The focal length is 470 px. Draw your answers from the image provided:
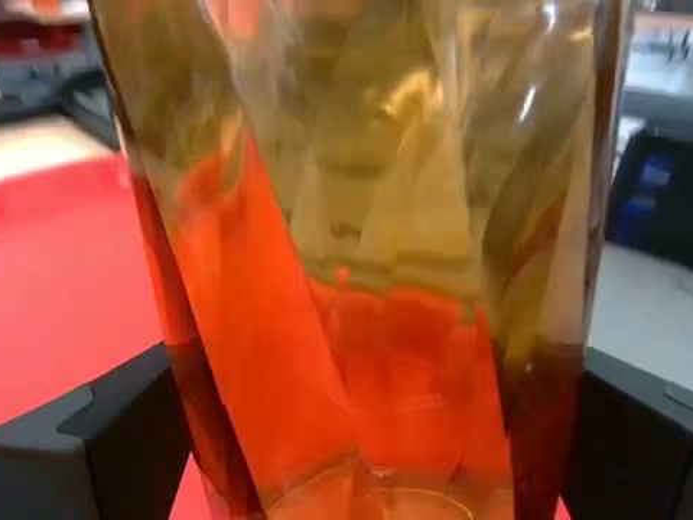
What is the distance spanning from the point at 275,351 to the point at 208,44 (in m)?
0.044

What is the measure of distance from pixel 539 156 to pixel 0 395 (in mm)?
230

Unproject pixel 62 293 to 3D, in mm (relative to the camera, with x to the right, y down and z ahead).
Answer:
(-161, 19, 251)

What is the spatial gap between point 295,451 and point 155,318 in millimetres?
188

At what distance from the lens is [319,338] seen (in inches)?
2.75

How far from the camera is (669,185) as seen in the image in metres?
1.972

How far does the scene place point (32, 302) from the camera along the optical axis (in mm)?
242

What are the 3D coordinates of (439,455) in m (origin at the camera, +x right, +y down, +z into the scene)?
(0.015, 0.031, 0.076)

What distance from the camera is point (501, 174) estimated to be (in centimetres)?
6.4

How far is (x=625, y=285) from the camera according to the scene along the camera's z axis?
1.830 m

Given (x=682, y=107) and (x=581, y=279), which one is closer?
(x=581, y=279)

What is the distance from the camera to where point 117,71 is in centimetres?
5.8

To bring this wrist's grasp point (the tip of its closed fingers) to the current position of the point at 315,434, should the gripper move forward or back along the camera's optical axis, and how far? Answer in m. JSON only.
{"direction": "back", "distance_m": 0.035}

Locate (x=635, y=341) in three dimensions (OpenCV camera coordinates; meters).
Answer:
(0.923, 0.262, 1.570)

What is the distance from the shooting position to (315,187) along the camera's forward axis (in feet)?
0.209

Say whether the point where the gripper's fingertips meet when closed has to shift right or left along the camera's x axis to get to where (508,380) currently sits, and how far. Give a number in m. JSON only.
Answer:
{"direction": "right", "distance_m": 0.024}

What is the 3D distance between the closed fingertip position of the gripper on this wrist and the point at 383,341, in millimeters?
40

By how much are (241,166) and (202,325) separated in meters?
0.025

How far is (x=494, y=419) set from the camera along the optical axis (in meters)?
0.073

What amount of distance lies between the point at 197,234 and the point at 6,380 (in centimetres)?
19.6

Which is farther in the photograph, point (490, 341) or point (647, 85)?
point (647, 85)

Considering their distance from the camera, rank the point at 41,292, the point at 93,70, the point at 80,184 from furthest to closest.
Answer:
the point at 93,70 → the point at 80,184 → the point at 41,292

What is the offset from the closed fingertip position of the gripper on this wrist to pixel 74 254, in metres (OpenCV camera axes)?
(-0.175, -0.022, 0.173)

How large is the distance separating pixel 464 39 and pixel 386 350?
0.043 meters

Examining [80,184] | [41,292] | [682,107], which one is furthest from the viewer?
[682,107]

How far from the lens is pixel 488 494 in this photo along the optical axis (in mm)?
78
